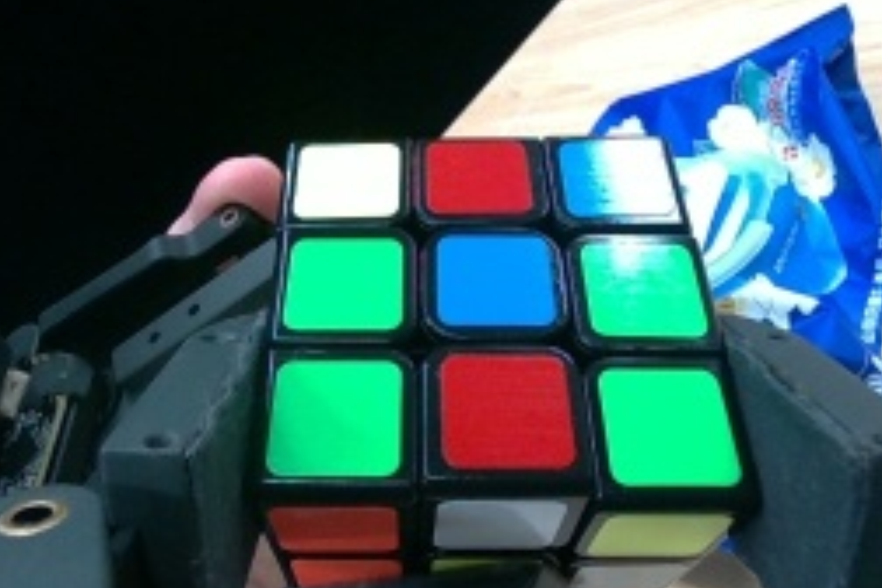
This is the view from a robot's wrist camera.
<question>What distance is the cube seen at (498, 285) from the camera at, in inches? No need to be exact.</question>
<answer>4 inches</answer>
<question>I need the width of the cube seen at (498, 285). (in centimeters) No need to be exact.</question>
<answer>5 centimeters</answer>
